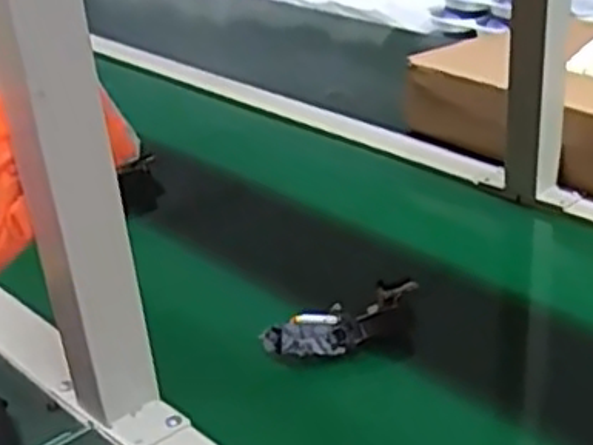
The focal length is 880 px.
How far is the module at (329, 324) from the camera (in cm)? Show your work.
Opposite edges: (263, 349), (419, 287)
Real span ≈ 11.9 cm
Span in pixels = √((419 − 263)² + (349 − 287)²) = 168 px
Depth = focal length × real span / span in pixels = 880 × 11.9 / 168 = 62.3 cm
